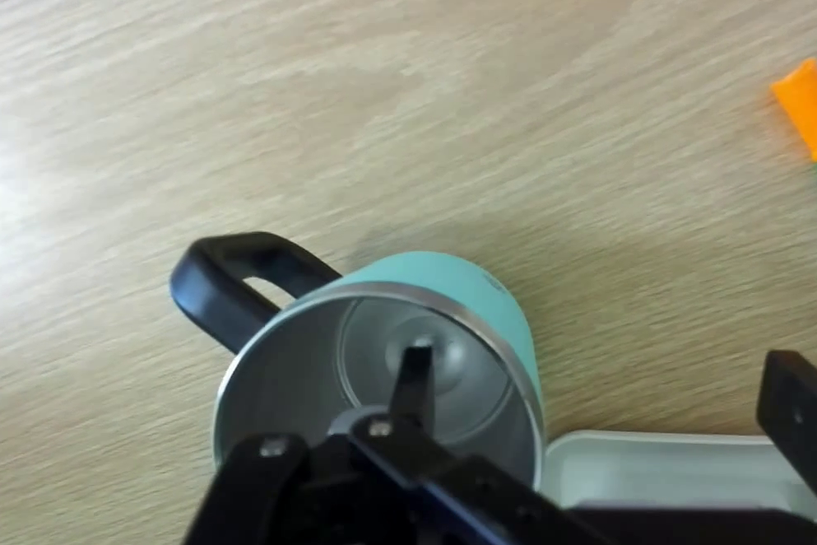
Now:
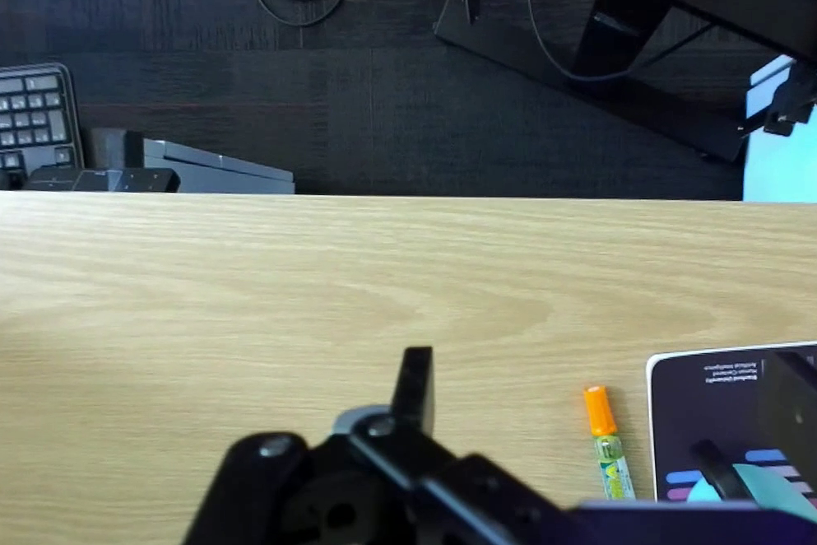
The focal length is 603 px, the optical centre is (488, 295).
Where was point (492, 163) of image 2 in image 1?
hidden
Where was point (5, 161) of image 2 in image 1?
out of view
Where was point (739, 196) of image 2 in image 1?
out of view
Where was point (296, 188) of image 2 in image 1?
hidden
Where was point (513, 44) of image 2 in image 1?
out of view
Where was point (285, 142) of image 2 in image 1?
hidden
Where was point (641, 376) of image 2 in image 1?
out of view
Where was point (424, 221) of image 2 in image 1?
out of view
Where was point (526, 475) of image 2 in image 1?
[717, 297]
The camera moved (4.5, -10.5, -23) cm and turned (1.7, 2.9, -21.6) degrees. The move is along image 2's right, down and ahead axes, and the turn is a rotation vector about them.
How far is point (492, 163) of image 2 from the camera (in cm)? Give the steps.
Match in image 1: hidden, so can't triangulate
Depth ≈ 126.8 cm
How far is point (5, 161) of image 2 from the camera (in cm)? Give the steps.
Match in image 1: out of view, so can't triangulate
Depth ≈ 68.8 cm
